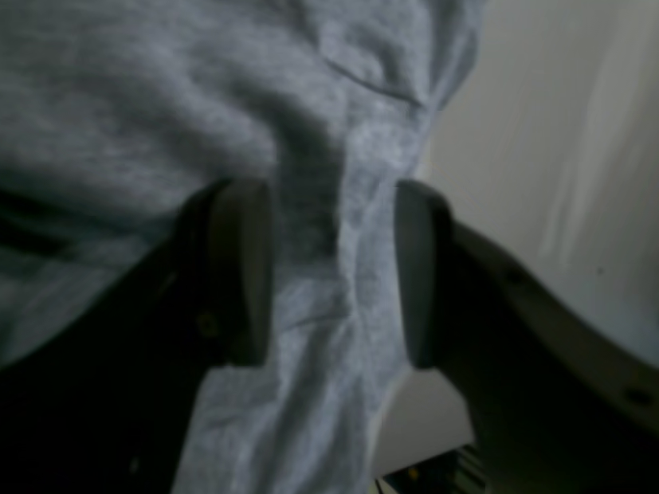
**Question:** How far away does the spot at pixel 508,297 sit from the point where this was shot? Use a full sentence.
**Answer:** The image puts the spot at pixel 508,297 at a depth of 2.8 inches.

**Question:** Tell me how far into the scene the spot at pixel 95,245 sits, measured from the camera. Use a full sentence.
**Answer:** In this image, the depth of the spot at pixel 95,245 is roughly 4.3 inches.

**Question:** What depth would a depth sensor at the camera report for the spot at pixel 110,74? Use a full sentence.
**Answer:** The depth at the spot at pixel 110,74 is 4.1 inches.

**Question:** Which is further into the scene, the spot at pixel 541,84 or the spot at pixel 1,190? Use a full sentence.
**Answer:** Between the spot at pixel 541,84 and the spot at pixel 1,190, the one lying at greater depth is the spot at pixel 541,84.

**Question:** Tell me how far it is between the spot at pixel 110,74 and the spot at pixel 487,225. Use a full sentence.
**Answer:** In the real scene, the spot at pixel 110,74 and the spot at pixel 487,225 are separated by 7.9 inches, point to point.

